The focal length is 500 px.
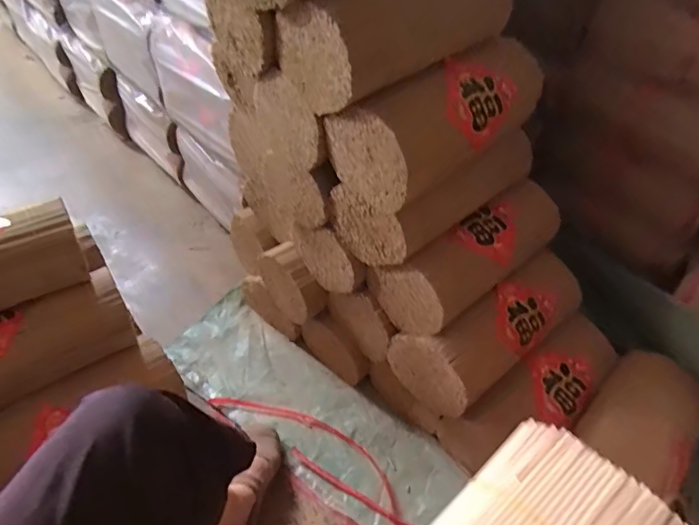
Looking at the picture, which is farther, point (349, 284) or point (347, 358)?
point (347, 358)

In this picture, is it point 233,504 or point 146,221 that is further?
point 146,221

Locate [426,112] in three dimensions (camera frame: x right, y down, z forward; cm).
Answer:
(10.1, -19.5, 65.1)

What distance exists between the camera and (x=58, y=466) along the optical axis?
1.125 ft

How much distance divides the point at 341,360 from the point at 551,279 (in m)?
0.396

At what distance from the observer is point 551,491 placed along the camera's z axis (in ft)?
0.935

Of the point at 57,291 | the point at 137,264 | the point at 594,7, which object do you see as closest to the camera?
the point at 57,291

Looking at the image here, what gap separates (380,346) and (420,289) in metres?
0.149

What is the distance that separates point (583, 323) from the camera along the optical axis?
2.820 feet

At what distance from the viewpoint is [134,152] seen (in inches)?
57.92

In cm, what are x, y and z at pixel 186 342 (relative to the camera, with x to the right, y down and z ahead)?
(-31.6, 15.4, 96.8)

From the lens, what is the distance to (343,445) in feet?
2.720

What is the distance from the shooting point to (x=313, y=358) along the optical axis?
94.5cm

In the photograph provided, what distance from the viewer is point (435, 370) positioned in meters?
0.740

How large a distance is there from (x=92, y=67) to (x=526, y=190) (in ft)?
3.933

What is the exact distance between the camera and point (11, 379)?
0.729m

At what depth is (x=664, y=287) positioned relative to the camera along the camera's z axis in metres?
0.871

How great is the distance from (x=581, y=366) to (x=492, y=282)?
0.234 m

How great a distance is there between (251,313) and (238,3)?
591mm

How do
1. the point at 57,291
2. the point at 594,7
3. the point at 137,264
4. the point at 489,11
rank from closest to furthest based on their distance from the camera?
1. the point at 489,11
2. the point at 57,291
3. the point at 594,7
4. the point at 137,264

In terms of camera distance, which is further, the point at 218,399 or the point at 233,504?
the point at 218,399

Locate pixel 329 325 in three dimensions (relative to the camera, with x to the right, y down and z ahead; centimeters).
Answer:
(-3.6, 11.3, 90.2)

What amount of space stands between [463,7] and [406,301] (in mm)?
394
